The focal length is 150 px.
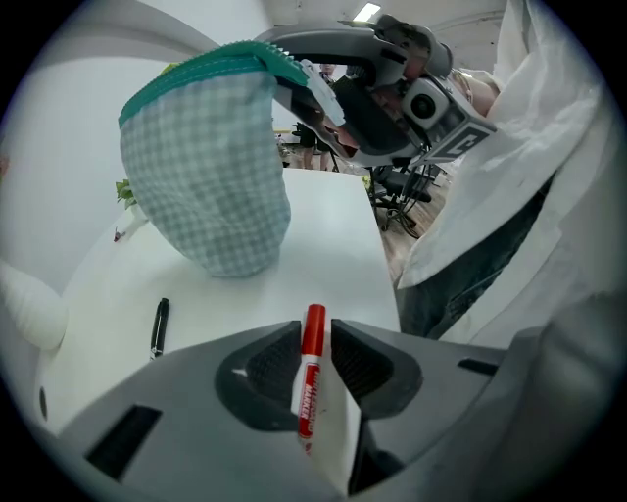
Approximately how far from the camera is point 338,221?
21.0cm

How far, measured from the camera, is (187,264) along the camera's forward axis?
5.55 inches

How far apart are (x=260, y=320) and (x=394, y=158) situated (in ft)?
0.576

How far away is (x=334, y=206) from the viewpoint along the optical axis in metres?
0.236

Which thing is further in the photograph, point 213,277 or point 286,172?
point 286,172

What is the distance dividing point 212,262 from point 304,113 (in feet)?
0.473

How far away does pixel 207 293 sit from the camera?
12.2 cm

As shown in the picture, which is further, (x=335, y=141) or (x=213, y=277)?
(x=213, y=277)

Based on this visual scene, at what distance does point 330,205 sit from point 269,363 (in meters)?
0.225

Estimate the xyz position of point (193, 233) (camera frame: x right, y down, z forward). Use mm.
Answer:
(-92, -14, 96)

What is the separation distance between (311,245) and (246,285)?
8.3 centimetres

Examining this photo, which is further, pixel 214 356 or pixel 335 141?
pixel 335 141

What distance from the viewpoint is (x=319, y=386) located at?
80mm

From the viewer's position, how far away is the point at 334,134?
10.0 centimetres

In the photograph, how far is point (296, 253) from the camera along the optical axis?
16.3cm

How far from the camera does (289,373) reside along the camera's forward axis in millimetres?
82

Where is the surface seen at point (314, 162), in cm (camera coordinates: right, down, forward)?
(4.0, -164.0, 248.9)

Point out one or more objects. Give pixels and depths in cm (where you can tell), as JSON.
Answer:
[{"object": "black pen", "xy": [159, 327]}, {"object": "pouch", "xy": [210, 175]}, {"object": "red marker", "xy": [312, 376], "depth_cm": 8.0}]
